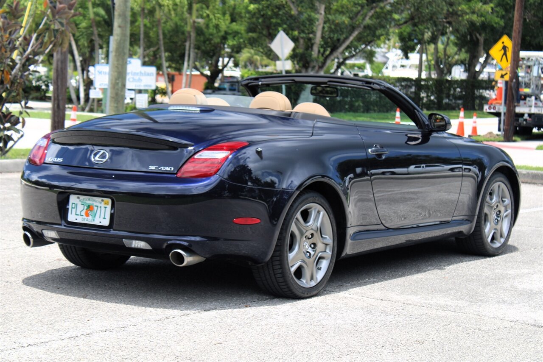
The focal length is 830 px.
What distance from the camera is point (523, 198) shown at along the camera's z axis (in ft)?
38.2

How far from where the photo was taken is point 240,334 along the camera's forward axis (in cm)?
432

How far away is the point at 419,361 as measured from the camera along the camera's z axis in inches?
157

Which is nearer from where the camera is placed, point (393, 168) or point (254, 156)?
point (254, 156)

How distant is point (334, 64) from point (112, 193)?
62.1 meters

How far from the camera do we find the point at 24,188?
17.4 ft

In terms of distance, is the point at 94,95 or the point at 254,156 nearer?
the point at 254,156

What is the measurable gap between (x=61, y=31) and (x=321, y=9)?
21.8 metres

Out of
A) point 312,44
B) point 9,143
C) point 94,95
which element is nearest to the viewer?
point 9,143

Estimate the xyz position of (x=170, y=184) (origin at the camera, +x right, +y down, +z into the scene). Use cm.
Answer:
(-57, 2, 470)

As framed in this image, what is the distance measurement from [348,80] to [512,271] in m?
1.96

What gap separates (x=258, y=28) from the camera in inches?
1431

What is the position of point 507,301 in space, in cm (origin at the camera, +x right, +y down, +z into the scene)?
(153, 78, 534)

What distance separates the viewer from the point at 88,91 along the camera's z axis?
47375mm

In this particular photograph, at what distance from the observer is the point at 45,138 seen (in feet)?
17.9

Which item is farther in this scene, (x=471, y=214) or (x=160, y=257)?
(x=471, y=214)

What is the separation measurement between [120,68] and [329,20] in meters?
21.3

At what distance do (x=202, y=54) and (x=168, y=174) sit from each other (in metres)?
50.3

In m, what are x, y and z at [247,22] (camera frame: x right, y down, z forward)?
(-1.04, -7.01, 36.47)

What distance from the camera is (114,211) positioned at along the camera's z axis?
4832 mm

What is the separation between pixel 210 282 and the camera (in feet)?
18.2

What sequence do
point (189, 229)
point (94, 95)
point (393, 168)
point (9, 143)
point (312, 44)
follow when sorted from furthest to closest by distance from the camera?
point (312, 44) → point (94, 95) → point (9, 143) → point (393, 168) → point (189, 229)

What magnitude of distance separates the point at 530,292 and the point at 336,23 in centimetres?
2983
